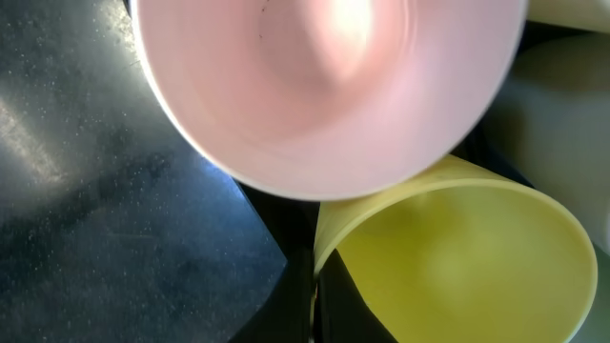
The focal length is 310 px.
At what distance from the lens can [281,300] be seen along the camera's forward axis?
0.227 feet

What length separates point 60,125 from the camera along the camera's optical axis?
153 mm

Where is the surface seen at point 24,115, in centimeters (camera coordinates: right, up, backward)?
(-13.5, 2.8, -15.1)

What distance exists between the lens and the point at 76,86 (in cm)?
14.6

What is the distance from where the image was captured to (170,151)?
0.16 meters

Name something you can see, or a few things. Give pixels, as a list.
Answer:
- pink cup (324, 86)
- tilted yellow cup (457, 257)

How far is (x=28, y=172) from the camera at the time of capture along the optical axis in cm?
16.2

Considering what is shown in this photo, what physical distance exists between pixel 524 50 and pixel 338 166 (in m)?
0.11

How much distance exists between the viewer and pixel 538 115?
0.11 metres

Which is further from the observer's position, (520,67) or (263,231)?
(263,231)

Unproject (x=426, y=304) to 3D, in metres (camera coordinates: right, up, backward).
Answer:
(0.053, -0.054, -0.127)

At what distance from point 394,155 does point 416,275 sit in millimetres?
86

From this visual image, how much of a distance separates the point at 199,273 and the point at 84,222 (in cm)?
7.2

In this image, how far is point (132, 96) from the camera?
0.15m

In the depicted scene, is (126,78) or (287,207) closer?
(126,78)

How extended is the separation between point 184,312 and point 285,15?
0.620ft

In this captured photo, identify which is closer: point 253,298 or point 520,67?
point 520,67

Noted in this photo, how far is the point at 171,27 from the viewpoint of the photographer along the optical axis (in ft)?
0.21
